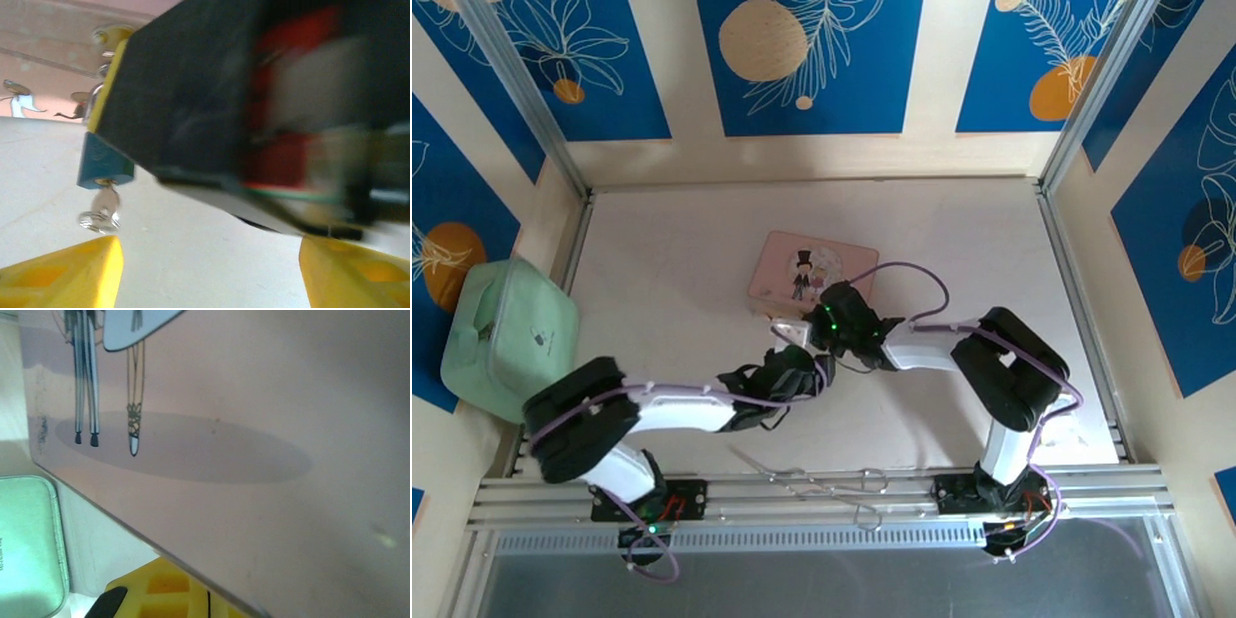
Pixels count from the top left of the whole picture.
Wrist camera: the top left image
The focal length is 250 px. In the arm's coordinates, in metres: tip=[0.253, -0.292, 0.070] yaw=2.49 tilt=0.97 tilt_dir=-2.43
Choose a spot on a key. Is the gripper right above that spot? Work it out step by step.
Key: at (101, 215)
Spot straight below the gripper: (180, 260)
Offset right in the picture ~ -0.040 m
Offset up in the picture ~ 0.011 m
Picture right, in the arm's axes = (cos(yaw), sin(yaw)) = (cos(2.49), sin(2.49)) = (-0.795, 0.606)
Picture up, in the arm's axes = (-sin(yaw), cos(yaw)) = (-0.606, -0.795)
Move = offset right * picture right + offset up * picture up = -0.040 * (-0.795, 0.606) + 0.011 * (-0.606, -0.795) = (0.025, -0.033) m
Goal = tip + move = (0.253, -0.292) + (0.025, -0.033) = (0.278, -0.325) m
Length of the move = sqrt(0.025**2 + (-0.033)**2) = 0.041 m
Lined up (within 0.02 m)? 0.041 >= 0.02, so no
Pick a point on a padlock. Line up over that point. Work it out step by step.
Padlock: at (104, 160)
Spot straight below the gripper: (180, 260)
Offset right in the picture ~ -0.041 m
Offset up in the picture ~ 0.029 m
Picture right, in the arm's axes = (cos(yaw), sin(yaw)) = (cos(2.49), sin(2.49)) = (-0.795, 0.606)
Picture up, in the arm's axes = (-sin(yaw), cos(yaw)) = (-0.606, -0.795)
Move = offset right * picture right + offset up * picture up = -0.041 * (-0.795, 0.606) + 0.029 * (-0.606, -0.795) = (0.015, -0.048) m
Goal = tip + move = (0.253, -0.292) + (0.015, -0.048) = (0.268, -0.340) m
Length of the move = sqrt(0.015**2 + (-0.048)**2) = 0.050 m
Lined up before moving (within 0.02 m)? 0.050 >= 0.02, so no
